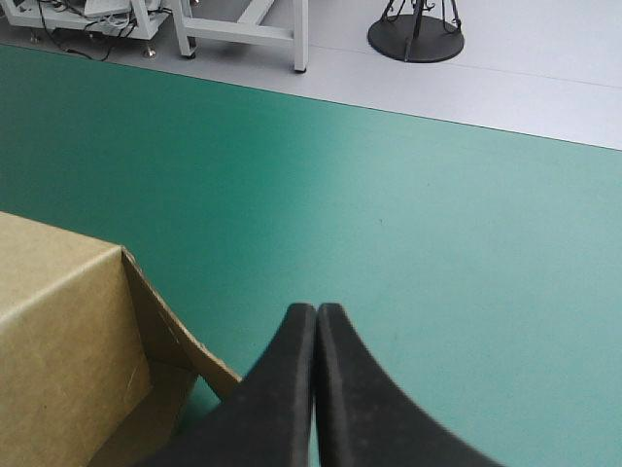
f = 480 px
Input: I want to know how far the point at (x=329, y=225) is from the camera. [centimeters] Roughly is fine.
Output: 54
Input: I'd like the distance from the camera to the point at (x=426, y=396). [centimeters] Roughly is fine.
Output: 41
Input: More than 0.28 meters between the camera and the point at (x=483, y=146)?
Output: yes
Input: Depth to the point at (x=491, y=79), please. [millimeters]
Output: 2099
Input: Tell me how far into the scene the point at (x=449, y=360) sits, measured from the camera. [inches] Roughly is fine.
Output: 17
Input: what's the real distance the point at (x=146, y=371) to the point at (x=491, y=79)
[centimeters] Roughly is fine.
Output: 207
